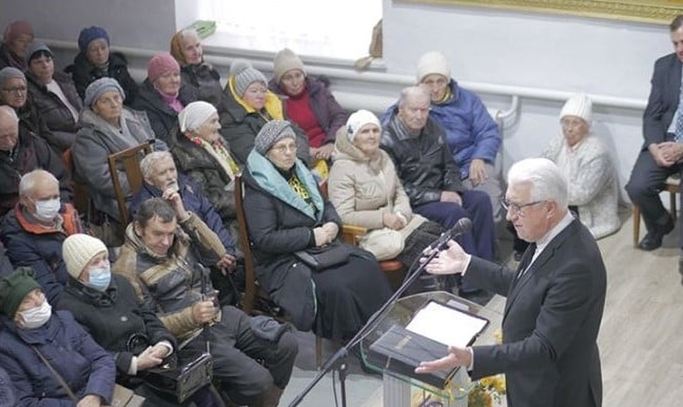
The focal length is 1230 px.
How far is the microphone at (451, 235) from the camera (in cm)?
384.8
